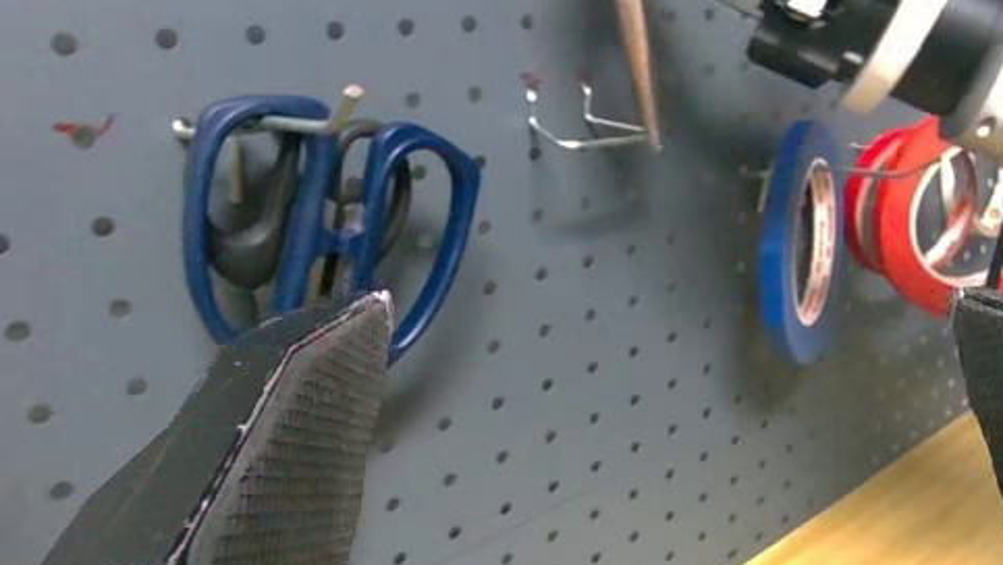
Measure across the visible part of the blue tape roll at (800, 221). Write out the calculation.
Actual size ≈ 11.1 cm
Edges: (800, 123), (800, 362)
Apparent size = 362 − 123 = 239 px
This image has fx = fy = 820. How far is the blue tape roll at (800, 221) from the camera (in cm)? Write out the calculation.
Distance = focal length × actual size ÷ apparent size = 820 × 11.1 ÷ 239 = 38.1 cm
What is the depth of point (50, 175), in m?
0.210
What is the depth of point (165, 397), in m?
0.239
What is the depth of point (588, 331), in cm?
34.4
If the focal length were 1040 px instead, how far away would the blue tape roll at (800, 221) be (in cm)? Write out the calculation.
Distance = focal length × actual size ÷ apparent size = 1040 × 11.1 ÷ 239 = 48.3 cm
